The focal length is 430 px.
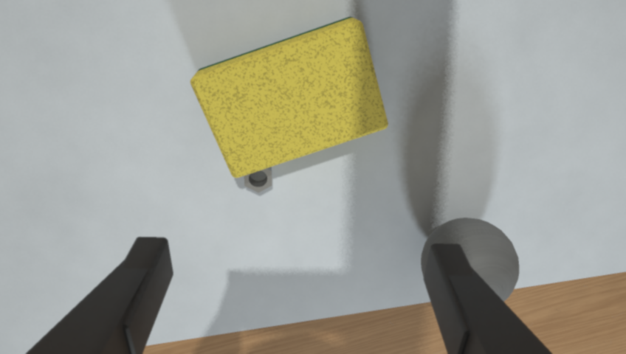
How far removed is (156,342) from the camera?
308mm

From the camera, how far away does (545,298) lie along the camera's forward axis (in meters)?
0.322

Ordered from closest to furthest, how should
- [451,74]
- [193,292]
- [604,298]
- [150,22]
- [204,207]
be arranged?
[150,22], [451,74], [204,207], [193,292], [604,298]

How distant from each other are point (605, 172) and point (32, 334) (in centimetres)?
39.7

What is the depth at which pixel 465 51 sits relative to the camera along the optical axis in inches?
9.43

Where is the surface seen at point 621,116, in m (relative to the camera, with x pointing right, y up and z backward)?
(0.188, 0.037, -0.264)

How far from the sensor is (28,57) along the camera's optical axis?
0.222 metres

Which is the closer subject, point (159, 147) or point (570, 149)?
point (159, 147)

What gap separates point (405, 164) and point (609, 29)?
13.4 centimetres

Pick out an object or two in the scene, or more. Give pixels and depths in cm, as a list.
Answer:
- nut (259,184): 25.8 cm
- ball (480,251): 24.0 cm
- sponge (291,97): 21.6 cm

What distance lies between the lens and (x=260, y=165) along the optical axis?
23.0 centimetres

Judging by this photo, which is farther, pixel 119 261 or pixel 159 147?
pixel 119 261

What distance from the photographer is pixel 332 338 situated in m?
0.321

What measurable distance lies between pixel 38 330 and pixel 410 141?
278 mm

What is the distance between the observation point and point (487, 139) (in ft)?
0.862

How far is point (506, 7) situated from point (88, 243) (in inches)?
11.02

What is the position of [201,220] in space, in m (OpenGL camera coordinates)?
(-0.070, -0.027, -0.270)

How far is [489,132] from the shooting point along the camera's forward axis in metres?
0.261
